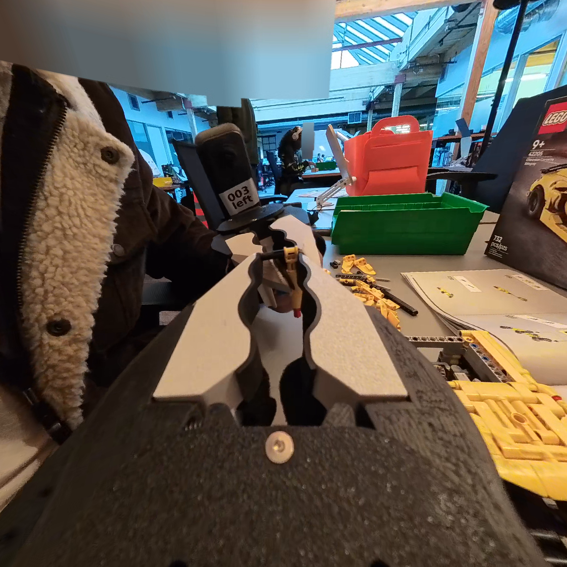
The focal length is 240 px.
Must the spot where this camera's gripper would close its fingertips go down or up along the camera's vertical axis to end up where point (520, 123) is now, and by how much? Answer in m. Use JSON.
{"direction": "up", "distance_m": 0.702}

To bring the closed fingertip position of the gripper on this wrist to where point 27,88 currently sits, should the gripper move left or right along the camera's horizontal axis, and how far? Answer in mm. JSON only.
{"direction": "left", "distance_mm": 158}

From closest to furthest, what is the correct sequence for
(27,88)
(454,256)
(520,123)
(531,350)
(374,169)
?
(27,88) < (531,350) < (454,256) < (374,169) < (520,123)

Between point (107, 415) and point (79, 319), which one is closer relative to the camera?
point (107, 415)

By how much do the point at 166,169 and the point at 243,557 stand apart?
4.070 metres

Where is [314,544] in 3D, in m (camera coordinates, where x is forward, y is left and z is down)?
(0.038, -0.005, 0.042)

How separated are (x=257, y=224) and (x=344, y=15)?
18.437ft

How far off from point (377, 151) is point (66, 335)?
106.1 cm

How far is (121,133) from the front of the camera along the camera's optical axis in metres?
0.285

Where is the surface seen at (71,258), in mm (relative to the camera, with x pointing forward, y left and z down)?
(181, 161, -19)

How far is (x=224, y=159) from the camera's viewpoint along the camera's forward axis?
225mm

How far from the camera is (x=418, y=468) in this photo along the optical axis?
4.7 centimetres

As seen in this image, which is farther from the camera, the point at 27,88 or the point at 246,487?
the point at 27,88

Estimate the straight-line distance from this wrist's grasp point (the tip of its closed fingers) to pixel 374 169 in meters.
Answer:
0.986

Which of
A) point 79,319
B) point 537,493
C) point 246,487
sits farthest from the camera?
point 79,319

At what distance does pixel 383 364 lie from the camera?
0.072 metres

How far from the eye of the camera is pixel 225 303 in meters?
0.096

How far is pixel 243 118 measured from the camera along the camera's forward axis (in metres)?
1.542

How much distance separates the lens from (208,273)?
418 mm

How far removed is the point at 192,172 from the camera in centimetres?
102.4

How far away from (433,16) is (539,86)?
2294 mm

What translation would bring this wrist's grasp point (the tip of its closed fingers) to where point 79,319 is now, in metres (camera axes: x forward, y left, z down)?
(0.037, 0.161, 0.044)

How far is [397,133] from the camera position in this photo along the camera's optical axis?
92.6cm

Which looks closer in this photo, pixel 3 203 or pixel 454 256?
pixel 3 203

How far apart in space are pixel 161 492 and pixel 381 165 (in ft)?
3.654

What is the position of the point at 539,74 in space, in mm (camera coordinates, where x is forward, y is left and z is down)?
(4133, -4450, -3630)

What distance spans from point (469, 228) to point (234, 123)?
1.507 metres
